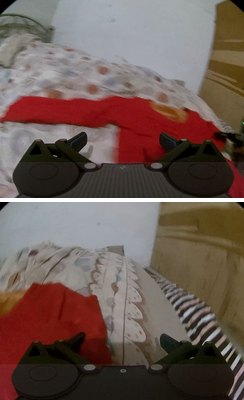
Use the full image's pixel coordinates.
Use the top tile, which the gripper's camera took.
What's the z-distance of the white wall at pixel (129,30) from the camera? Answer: 117.3 centimeters
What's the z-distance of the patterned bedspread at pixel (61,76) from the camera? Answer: 37.9 centimeters
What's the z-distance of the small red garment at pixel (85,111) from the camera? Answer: 28.0 centimeters
